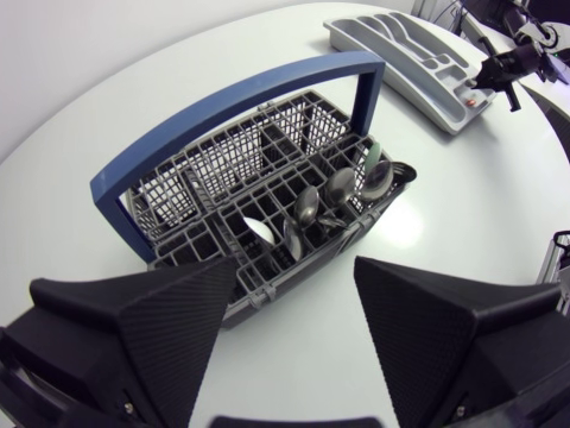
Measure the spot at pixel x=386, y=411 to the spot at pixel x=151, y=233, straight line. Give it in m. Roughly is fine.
about 0.31 m
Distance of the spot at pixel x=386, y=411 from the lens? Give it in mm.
about 234 mm
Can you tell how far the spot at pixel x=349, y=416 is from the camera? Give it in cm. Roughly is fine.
about 23 cm
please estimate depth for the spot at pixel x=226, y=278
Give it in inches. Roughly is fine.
about 4 in
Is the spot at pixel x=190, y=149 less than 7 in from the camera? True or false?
false
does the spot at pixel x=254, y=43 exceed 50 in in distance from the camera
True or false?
false
